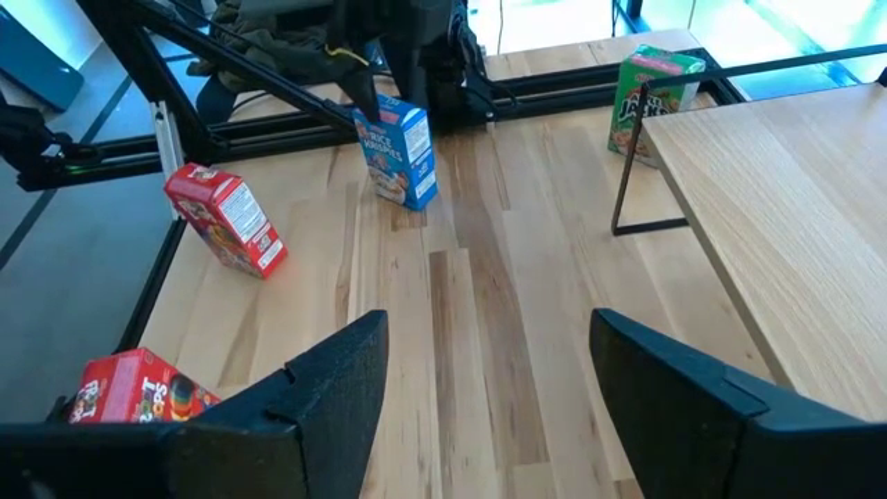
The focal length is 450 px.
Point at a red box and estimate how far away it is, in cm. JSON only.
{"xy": [214, 201], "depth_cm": 42.1}
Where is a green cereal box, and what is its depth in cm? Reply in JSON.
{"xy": [654, 63], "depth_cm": 47.0}
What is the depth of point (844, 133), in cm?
33.8
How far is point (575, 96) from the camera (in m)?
0.64
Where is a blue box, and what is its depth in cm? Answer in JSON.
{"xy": [395, 139], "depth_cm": 47.1}
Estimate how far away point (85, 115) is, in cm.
268.7
